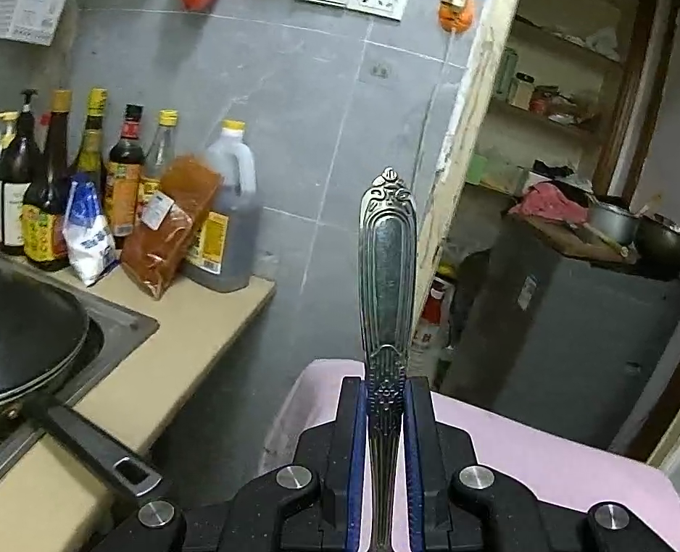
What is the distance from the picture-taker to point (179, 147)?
708 millimetres

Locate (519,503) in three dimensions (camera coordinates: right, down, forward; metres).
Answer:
(0.031, 0.041, 0.067)

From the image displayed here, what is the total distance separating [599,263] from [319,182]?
30.87 inches

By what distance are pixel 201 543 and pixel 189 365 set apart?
45.3 centimetres

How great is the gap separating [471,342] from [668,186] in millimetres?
949

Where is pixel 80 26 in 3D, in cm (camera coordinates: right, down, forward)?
(-51.1, -47.3, 64.8)

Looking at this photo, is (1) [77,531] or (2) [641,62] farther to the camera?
(2) [641,62]

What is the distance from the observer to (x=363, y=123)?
655 millimetres

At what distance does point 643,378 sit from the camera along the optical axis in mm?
1105

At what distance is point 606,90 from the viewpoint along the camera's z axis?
65.77 inches

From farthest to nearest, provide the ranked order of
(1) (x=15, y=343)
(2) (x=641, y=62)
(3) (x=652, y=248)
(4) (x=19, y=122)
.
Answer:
(2) (x=641, y=62), (3) (x=652, y=248), (4) (x=19, y=122), (1) (x=15, y=343)

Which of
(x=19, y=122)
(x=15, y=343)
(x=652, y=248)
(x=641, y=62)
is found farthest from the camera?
(x=641, y=62)

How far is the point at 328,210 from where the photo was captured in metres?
0.709

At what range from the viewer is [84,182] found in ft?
2.000

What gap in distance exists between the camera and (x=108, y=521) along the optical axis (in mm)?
291

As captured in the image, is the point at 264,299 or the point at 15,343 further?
the point at 264,299

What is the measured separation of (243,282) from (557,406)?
983mm

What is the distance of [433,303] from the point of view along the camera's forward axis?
1.692 metres

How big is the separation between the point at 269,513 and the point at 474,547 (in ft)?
0.118

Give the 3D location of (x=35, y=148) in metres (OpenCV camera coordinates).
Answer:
(-0.481, -0.196, 0.557)

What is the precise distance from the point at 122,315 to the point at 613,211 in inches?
54.96

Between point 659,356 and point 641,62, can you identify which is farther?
point 641,62

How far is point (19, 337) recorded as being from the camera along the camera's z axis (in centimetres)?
37.8
